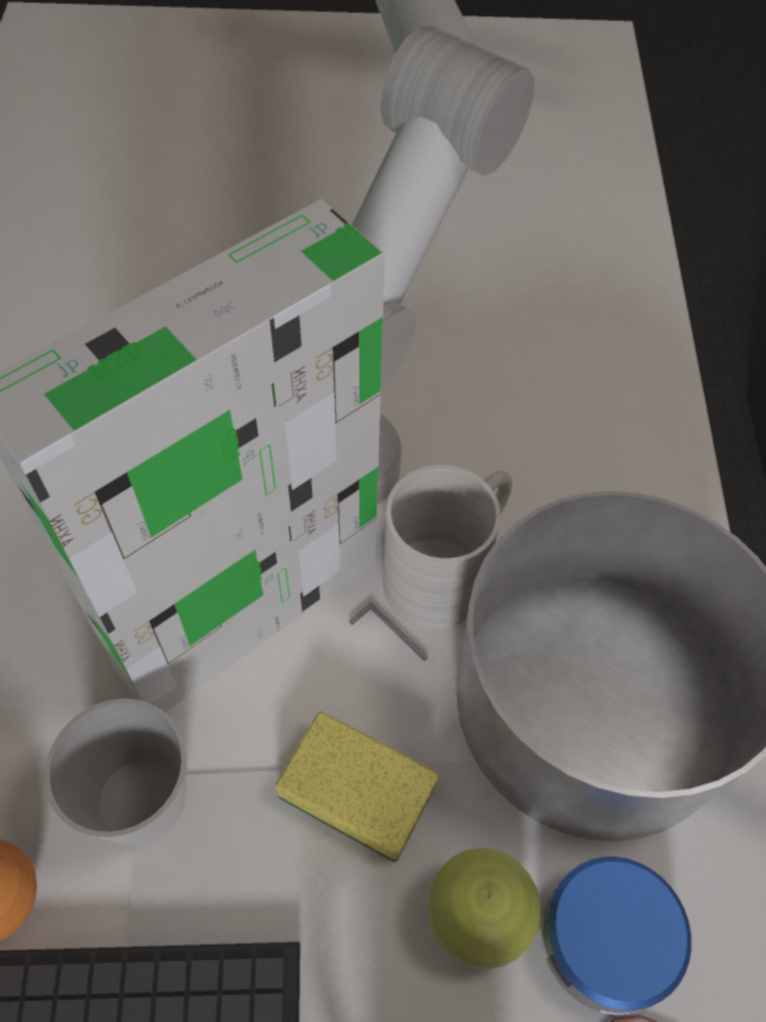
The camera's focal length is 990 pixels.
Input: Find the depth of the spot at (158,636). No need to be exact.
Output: Estimated at 24 in.
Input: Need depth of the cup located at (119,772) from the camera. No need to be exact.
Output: Looks like 26 in.
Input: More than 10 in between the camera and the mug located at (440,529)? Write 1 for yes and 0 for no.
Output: 1
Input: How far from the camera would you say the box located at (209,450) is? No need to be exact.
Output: The box located at (209,450) sits about 20 in away.
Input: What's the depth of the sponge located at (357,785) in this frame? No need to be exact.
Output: Somewhere near 25 in.
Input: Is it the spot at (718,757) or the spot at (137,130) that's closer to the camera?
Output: The spot at (718,757) is closer.
